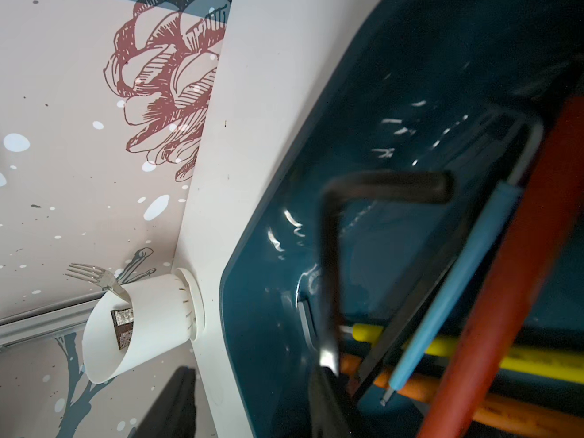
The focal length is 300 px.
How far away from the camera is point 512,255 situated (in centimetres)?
10.7

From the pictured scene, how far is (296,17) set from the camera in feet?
0.66

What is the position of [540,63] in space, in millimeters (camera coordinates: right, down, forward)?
(78, -47, 106)

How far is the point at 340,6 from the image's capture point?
0.567ft

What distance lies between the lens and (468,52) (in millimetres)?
105

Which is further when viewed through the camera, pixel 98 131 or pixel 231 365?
pixel 98 131

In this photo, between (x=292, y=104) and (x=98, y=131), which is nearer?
(x=292, y=104)

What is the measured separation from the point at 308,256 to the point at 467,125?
0.378ft

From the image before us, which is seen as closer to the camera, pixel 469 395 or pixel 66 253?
pixel 469 395

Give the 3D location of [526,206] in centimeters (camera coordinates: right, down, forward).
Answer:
(7.1, -0.4, 10.3)

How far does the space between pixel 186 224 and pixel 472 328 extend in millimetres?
425

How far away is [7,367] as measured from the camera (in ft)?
1.53

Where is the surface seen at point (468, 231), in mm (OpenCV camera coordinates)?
(66, 4, 125)

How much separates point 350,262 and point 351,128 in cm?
9.4

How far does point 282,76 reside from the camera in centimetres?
22.3

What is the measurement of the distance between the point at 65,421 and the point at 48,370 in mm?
89

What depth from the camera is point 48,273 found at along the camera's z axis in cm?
44.5

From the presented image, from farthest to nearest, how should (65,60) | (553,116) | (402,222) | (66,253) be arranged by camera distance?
(66,253), (65,60), (402,222), (553,116)

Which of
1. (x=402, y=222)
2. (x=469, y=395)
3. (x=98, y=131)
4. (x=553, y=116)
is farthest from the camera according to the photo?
(x=98, y=131)

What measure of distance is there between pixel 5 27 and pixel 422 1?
30.5 centimetres

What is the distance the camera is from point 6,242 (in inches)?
14.05

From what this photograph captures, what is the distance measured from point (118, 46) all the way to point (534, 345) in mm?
342

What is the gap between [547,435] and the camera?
119mm
